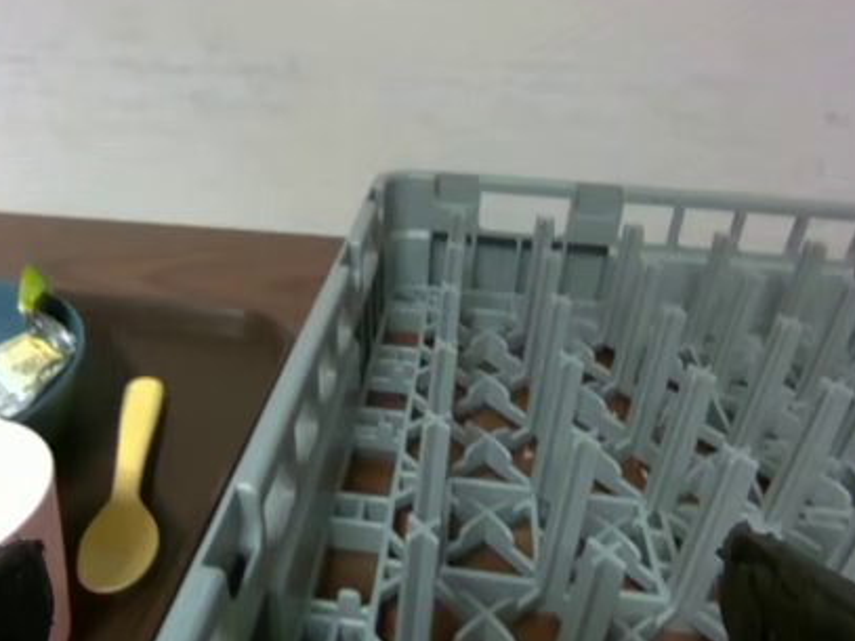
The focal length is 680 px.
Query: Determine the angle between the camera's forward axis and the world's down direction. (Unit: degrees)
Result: 61
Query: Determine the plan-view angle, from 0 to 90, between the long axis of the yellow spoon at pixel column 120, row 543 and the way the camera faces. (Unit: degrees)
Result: 14
